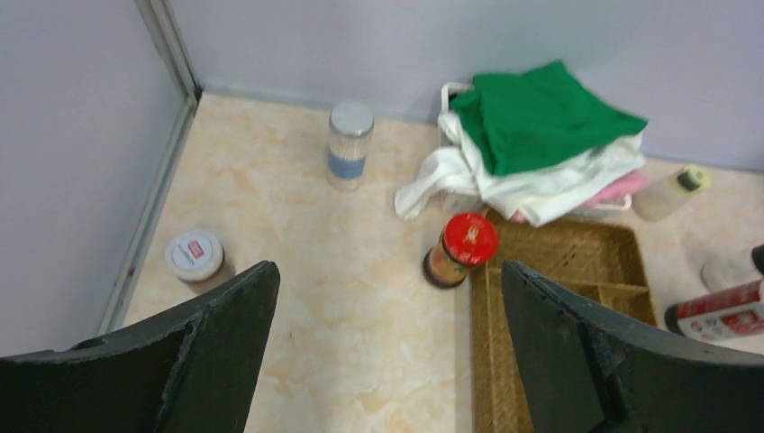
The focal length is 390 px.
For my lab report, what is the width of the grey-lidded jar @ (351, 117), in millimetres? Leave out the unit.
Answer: 55
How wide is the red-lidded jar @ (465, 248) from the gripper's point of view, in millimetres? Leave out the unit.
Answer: 54
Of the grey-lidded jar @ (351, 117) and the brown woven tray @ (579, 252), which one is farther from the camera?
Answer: brown woven tray
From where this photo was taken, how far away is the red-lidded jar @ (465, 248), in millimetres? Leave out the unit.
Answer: 460
